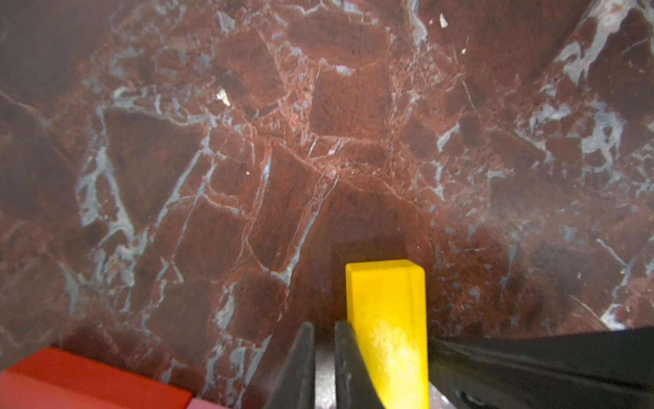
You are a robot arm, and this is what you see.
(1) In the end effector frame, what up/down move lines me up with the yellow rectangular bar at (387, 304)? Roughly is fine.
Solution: Roughly 16 mm up.
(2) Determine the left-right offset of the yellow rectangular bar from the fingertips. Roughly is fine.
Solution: 24 mm to the right or so.
